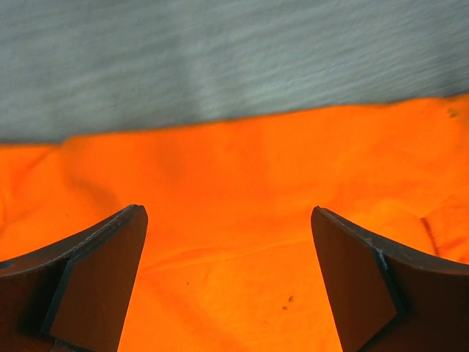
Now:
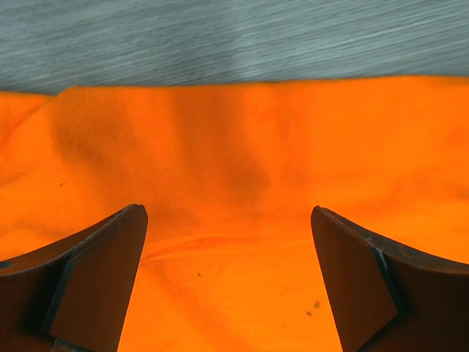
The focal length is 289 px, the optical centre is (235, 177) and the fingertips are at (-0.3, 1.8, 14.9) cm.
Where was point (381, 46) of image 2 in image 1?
[312, 86]
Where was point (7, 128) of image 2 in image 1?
[20, 173]
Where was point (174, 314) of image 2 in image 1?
[169, 321]
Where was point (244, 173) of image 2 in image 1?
[217, 194]
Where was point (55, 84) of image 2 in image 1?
[59, 135]
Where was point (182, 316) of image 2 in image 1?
[176, 322]
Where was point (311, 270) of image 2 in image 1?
[282, 270]
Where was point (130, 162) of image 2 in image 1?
[124, 194]
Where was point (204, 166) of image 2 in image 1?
[185, 191]
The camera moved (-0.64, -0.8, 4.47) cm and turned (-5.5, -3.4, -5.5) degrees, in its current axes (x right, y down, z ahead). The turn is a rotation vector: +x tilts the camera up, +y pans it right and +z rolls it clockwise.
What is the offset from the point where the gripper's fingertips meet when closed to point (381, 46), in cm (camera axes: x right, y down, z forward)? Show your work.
Same point in image 1: (312, 86)
Lens distortion: small
Without the rotation = (312, 86) rotated by (5.5, 3.4, 5.5) degrees = (344, 62)
Disparity in x = 344 - 381 = -37 px
Pixels from centre = 344 - 235 = 109 px
Depth = (focal length * move right - pixels from centre * move ahead) / disparity = (289 * (-0.64) - 109 * 4.47) / (-37) = (-184.96 - 487.23) / (-37) = -672.19 / (-37) = 18.2 cm
Right of the camera: about 9.4 cm
Down from the camera: about -8.4 cm
From the fingertips = (right, down, depth) - fingertips = (9.4, -8.4, 18.2) - (-0.3, 1.8, 14.9) = (9.7, -10.2, 3.3) cm
Between the fingers? no
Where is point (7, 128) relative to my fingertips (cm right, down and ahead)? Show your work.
Same point in image 1: (20, 173)
Lens distortion: small
Without the rotation = (20, 173) rotated by (5.5, 3.4, 5.5) degrees = (46, 127)
Disparity in x = 46 - 7 = 39 px
Pixels from centre = 46 - 235 = -189 px
Depth = (focal length * move right - pixels from centre * move ahead) / disparity = (289 * (-0.64) - (-189) * 4.47) / 39 = (-184.96 - (-844.83)) / 39 = 659.87 / 39 = 16.9 cm
Right of the camera: about -13.5 cm
Down from the camera: about -2.9 cm
From the fingertips = (right, down, depth) - fingertips = (-13.5, -2.9, 16.9) - (-0.3, 1.8, 14.9) = (-13.2, -4.7, 2.0) cm
Between the fingers? no
